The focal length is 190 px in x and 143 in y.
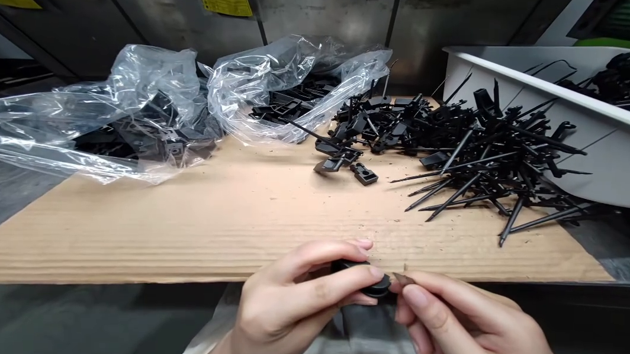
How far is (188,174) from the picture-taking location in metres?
0.254

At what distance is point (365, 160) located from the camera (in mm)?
254

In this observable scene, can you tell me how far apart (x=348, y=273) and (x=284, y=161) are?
0.625 feet

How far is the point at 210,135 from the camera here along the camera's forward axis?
253 millimetres

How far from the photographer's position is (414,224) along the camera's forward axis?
185mm

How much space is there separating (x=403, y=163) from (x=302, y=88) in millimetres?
282

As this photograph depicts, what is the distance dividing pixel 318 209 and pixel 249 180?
99 millimetres

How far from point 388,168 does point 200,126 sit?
25.3 cm

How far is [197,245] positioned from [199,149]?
0.503 feet

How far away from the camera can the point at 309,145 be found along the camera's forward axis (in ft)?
0.938

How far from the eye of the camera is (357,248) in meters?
0.127

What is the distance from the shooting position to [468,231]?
0.176 metres

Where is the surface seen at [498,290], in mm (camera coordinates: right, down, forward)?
(171, 140, 168)

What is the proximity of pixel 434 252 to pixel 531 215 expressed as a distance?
4.97 inches

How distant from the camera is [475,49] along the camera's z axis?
1.060ft

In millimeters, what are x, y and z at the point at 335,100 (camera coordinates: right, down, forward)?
(25, -124, 221)

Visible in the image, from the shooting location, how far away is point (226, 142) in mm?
300

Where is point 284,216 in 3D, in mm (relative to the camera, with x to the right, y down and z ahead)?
(-30, 53, 203)
